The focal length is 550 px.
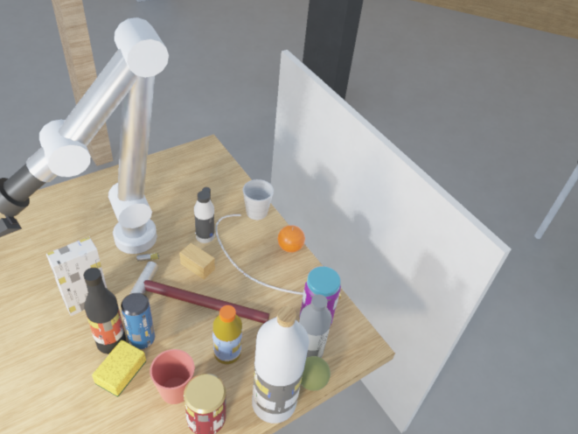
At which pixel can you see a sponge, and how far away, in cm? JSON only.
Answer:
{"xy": [119, 368], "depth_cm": 107.8}

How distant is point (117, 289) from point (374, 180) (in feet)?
2.241

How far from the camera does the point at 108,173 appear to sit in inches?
58.84

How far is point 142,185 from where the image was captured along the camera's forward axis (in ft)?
3.954

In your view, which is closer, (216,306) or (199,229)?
(216,306)

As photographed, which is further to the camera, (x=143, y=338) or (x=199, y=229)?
(x=199, y=229)

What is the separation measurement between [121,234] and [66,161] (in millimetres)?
315

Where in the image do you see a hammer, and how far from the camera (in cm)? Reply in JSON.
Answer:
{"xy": [191, 297], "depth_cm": 121.9}

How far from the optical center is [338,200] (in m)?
1.617

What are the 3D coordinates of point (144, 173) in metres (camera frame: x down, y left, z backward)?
(-0.093, 0.311, -1.191)

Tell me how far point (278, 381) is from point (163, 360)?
0.254m

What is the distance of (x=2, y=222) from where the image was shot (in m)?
1.068

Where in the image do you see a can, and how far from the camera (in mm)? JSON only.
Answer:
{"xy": [205, 404], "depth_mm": 969}

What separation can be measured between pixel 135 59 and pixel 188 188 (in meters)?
0.548

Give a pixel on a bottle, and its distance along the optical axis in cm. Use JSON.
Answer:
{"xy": [279, 366], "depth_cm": 90.4}

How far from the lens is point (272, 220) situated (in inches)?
56.22

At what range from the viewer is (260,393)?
3.293ft

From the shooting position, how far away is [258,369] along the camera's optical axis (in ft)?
3.140

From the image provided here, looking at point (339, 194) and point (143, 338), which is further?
point (339, 194)

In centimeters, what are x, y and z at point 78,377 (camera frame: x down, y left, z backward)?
(31.6, 41.5, -110.0)

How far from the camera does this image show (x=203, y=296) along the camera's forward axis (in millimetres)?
1223
